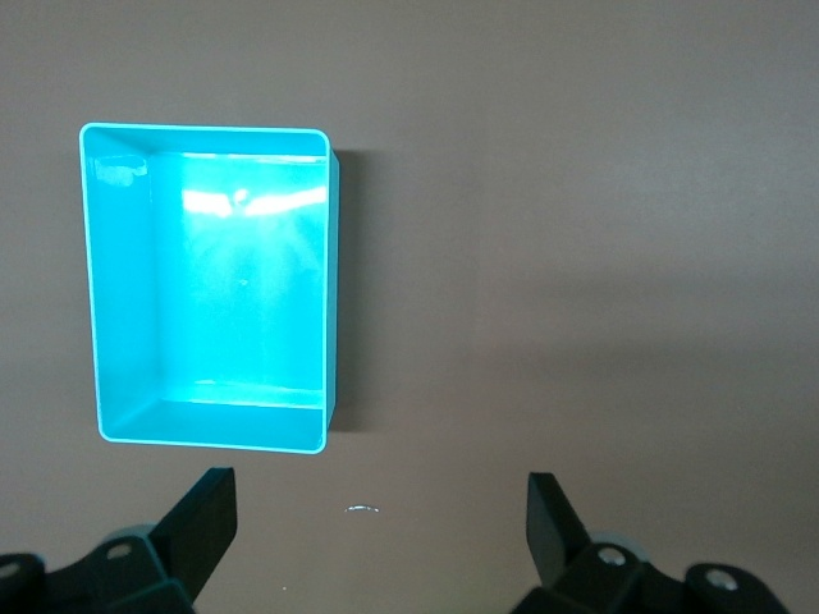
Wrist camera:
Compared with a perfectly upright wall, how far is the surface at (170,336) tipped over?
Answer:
about 90 deg
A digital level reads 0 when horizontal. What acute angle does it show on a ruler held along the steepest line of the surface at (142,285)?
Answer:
about 83 deg
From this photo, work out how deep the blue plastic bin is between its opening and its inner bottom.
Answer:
about 96 millimeters
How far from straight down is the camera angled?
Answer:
about 9 deg
